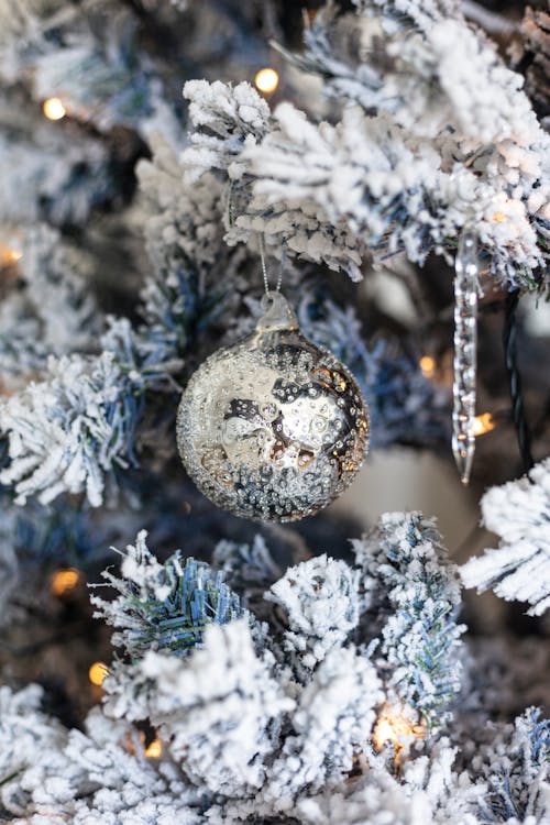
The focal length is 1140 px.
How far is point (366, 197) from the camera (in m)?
0.410
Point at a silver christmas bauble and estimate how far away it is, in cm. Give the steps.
Position in the image: (272, 422)
Endpoints: (267, 519), (278, 293)
Span in pixels = sqrt((278 - 267)^2 + (519 - 293)^2) = 226 px
Actual span ≈ 9.4 cm
Distance from the camera = focal length * actual span / span in pixels = 1140 * 9.4 / 226 = 47.4 cm
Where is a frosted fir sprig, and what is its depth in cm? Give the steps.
Position in the image: (414, 612)
Endpoints: (394, 513), (436, 726)
Span in pixels = sqrt((436 - 394)^2 + (726 - 513)^2) = 217 px
Actual span ≈ 9.0 cm
Distance from the camera = focal length * actual span / span in pixels = 1140 * 9.0 / 217 = 47.3 cm
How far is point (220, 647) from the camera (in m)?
0.409
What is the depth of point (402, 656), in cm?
46.5
